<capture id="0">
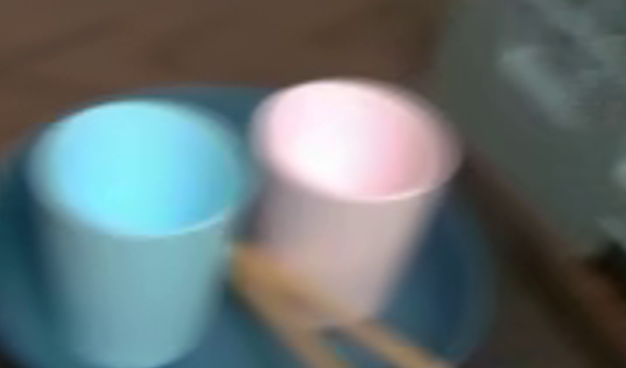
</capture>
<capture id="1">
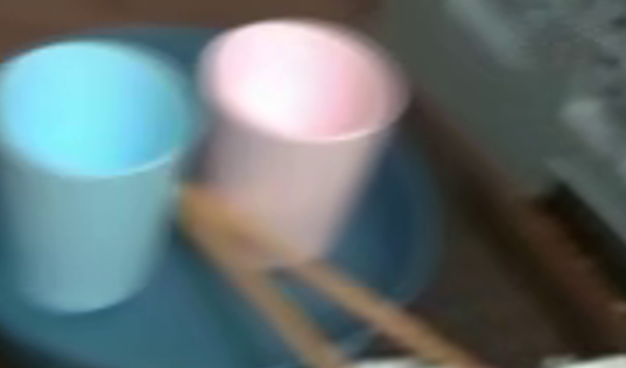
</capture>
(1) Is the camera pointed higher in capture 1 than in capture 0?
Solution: no
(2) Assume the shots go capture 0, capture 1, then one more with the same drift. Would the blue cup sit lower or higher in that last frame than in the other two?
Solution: higher
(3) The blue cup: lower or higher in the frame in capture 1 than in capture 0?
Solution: higher
